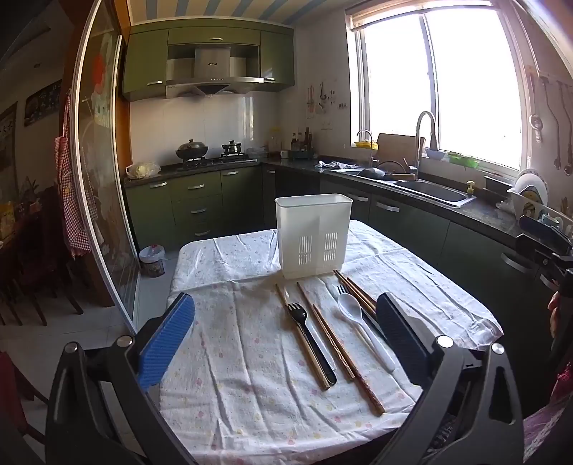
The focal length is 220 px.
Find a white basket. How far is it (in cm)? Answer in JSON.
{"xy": [311, 223], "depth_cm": 40.1}
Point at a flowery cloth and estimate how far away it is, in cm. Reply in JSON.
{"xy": [241, 396], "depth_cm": 21.3}
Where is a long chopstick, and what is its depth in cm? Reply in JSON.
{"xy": [327, 330], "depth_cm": 31.8}
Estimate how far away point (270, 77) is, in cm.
183.2
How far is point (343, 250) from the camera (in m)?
0.45
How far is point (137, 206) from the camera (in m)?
1.56
